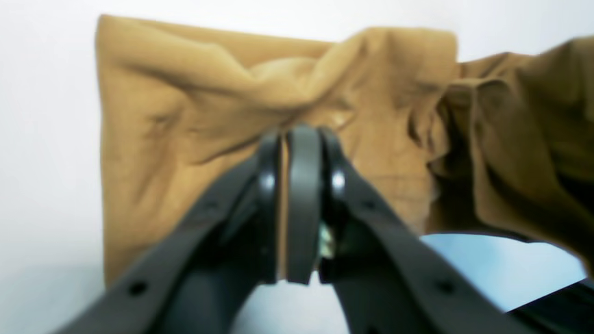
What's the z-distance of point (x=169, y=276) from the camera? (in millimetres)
Point (x=169, y=276) has a depth from the camera of 67mm.
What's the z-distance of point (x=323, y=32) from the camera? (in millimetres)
Point (x=323, y=32) has a depth from the camera of 187mm.
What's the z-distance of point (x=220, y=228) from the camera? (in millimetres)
Point (x=220, y=228) has a depth from the camera of 83mm.
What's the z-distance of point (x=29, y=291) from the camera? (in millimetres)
Point (x=29, y=291) has a depth from the camera of 148mm.
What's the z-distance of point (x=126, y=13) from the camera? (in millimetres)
Point (x=126, y=13) has a depth from the camera of 140mm.
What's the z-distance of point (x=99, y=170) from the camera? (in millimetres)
Point (x=99, y=170) has a depth from the camera of 146mm.
